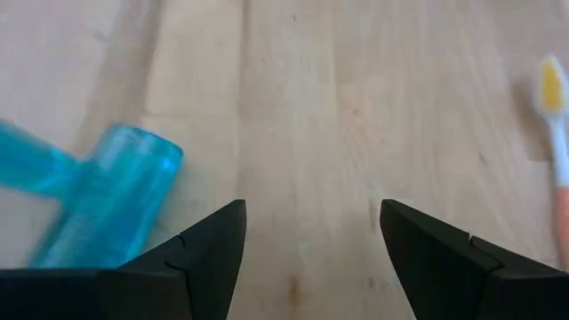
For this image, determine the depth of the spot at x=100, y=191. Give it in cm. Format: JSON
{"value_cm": 10.4}
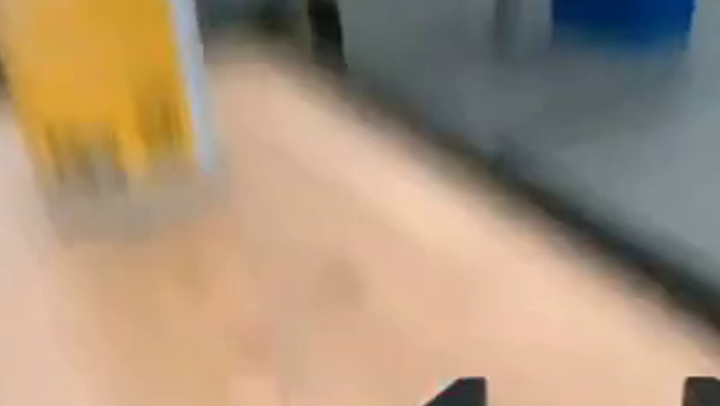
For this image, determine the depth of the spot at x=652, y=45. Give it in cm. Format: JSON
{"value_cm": 294.5}
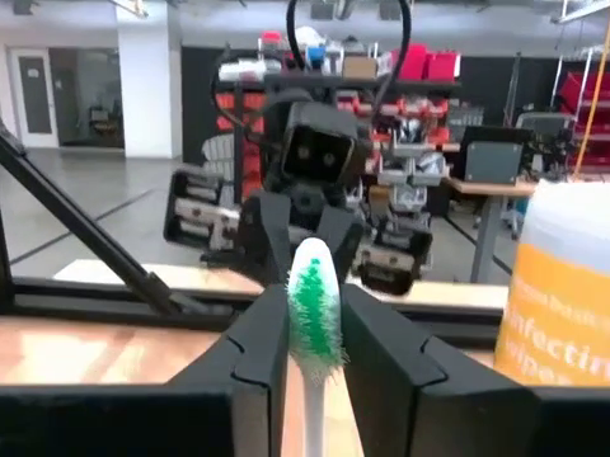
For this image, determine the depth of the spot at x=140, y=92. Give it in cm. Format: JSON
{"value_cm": 476.8}
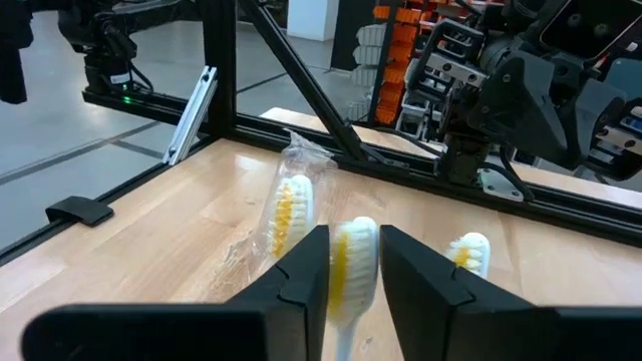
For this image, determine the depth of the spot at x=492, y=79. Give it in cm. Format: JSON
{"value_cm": 22.4}
